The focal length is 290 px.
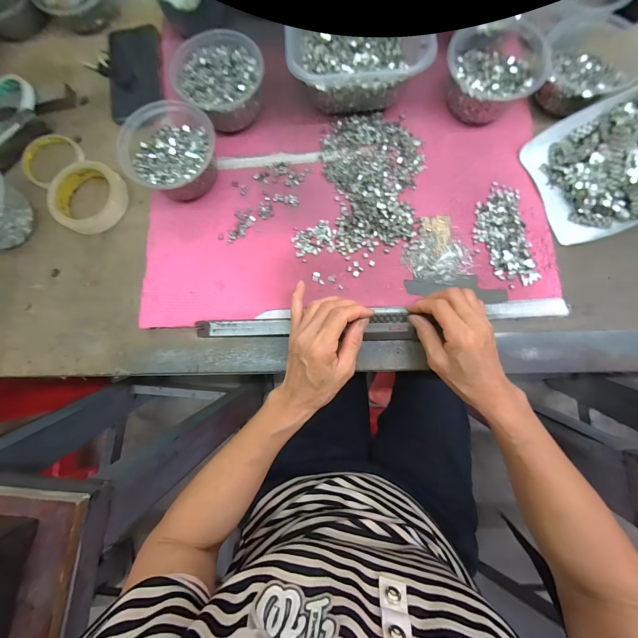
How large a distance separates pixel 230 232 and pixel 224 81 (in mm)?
203

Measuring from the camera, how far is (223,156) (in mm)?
402

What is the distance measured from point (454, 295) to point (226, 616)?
13.22 inches

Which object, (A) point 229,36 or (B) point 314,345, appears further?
(A) point 229,36

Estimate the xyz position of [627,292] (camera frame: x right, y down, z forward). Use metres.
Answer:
(0.382, -0.032, 0.359)

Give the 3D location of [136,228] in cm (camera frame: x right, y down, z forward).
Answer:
(-25.4, -12.6, 40.4)

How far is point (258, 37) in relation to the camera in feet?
1.41

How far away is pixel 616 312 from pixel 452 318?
23.9 cm

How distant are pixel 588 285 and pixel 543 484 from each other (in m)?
0.25

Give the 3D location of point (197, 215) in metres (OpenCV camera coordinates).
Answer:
(-0.164, -0.141, 0.393)

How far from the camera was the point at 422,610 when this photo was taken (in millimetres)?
227

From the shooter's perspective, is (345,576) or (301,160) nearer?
(345,576)

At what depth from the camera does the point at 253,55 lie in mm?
378

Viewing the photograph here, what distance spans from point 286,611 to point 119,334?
0.35 m

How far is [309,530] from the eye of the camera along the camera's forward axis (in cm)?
32.9

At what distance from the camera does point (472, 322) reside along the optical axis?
290 mm

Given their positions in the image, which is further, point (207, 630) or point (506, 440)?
point (506, 440)

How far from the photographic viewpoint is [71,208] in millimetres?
410

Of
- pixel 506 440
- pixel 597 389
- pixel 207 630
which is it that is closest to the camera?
pixel 207 630

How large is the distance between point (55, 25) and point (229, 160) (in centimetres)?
41.1

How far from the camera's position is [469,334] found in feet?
0.92

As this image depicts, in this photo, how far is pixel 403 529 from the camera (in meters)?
0.35

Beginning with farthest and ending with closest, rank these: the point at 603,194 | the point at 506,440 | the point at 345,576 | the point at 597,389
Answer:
1. the point at 597,389
2. the point at 603,194
3. the point at 506,440
4. the point at 345,576
